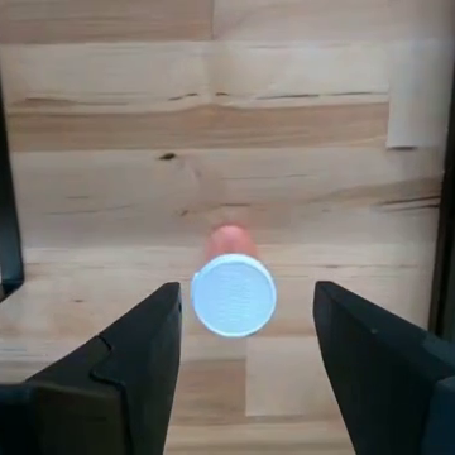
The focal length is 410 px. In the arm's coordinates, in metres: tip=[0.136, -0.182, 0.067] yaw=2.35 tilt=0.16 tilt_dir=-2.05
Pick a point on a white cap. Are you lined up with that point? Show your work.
White cap: at (233, 293)
Where the gripper would land: (253, 281)
Error right in the picture ≈ -0.006 m
Error up in the picture ≈ -0.004 m
Picture right, in the arm's axes = (cos(yaw), sin(yaw)) = (cos(2.35), sin(2.35)) = (-0.703, 0.711)
Picture up, in the arm's axes = (-sin(yaw), cos(yaw)) = (-0.711, -0.703)
Move = error right × picture right + error up × picture up = -0.006 × (-0.703, 0.711) + (-0.004) × (-0.711, -0.703) = (0.007, -0.001) m
Goal = tip + move = (0.136, -0.182) + (0.007, -0.001) = (0.143, -0.183) m
Length of the move = √(0.007² + (-0.001)²) = 0.007 m
Lined up (within 0.02 m)? 0.007 < 0.02, so yes
